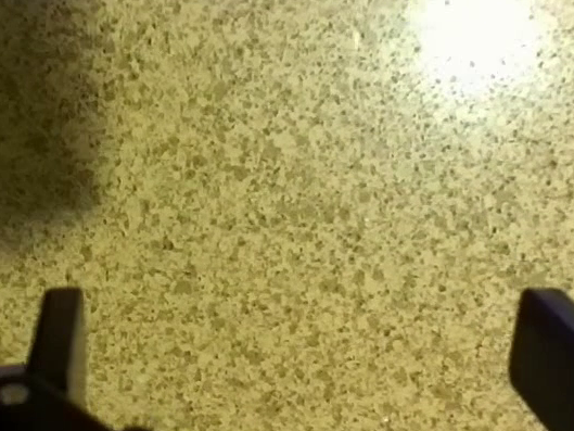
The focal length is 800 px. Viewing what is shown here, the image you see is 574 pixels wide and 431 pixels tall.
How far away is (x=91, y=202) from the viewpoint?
0.461 meters

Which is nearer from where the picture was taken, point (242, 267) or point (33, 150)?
point (33, 150)

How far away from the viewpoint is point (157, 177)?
0.462 metres

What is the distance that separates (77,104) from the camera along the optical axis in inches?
17.64

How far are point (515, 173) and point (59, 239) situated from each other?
26.8 centimetres

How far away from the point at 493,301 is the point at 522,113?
0.111m

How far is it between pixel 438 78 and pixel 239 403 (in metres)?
0.227

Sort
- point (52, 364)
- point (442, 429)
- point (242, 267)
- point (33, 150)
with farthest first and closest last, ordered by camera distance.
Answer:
point (442, 429)
point (242, 267)
point (33, 150)
point (52, 364)

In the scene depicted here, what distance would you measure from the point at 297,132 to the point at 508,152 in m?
0.120

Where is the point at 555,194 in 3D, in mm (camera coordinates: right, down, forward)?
(151, -11, 490)

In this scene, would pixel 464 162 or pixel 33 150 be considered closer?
pixel 33 150

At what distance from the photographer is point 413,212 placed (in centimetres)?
48.3

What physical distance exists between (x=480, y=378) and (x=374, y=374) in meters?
0.064

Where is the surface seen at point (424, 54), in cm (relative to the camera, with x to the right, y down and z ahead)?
(7.4, -8.9, 46.4)

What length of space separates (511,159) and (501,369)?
0.424 ft

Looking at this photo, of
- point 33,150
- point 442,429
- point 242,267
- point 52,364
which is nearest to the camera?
point 52,364

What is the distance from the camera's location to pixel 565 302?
0.159 metres

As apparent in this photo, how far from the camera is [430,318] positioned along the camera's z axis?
0.499m

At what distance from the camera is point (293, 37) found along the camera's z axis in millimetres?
454

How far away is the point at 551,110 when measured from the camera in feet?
1.570

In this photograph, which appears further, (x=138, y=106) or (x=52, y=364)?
(x=138, y=106)

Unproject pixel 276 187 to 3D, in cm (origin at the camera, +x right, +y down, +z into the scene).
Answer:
(-0.7, -1.6, 47.1)

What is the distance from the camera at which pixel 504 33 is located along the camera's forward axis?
1.530 feet
